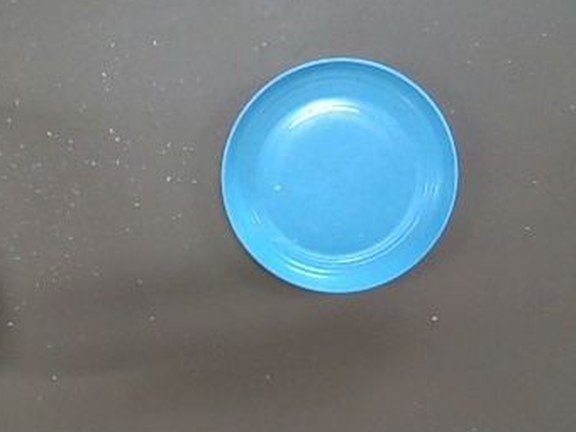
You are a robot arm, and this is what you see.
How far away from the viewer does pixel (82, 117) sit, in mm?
Estimated at 559 millimeters.

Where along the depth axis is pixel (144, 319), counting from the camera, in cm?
Depth: 58.9 centimeters.

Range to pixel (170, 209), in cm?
Estimated at 57.5 centimeters.

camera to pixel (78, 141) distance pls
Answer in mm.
It's 562 millimeters away.

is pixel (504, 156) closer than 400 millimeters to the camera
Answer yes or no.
no

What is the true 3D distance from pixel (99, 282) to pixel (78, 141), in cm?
Estimated: 12.7 centimeters.

